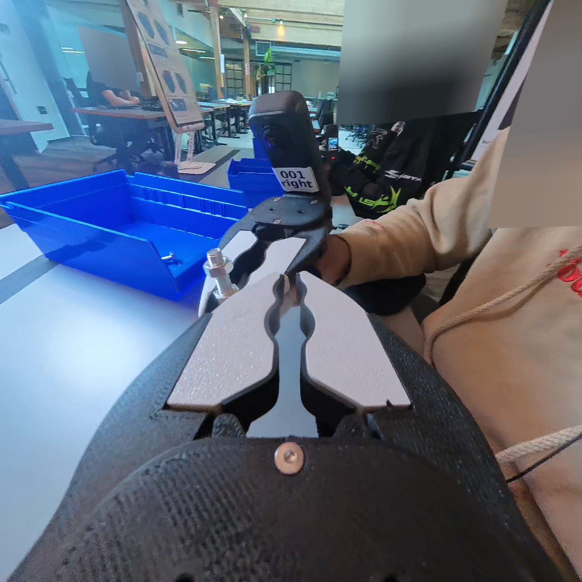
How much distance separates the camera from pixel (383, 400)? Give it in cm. 6.5 cm from the camera.
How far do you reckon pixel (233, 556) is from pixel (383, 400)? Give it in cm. approx 4.5 cm
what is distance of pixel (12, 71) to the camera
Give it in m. 3.606 m from the camera.
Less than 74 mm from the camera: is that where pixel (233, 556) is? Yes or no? yes
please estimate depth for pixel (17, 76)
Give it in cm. Somewhere near 367.8 cm.
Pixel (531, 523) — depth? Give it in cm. 17.6 cm from the camera.
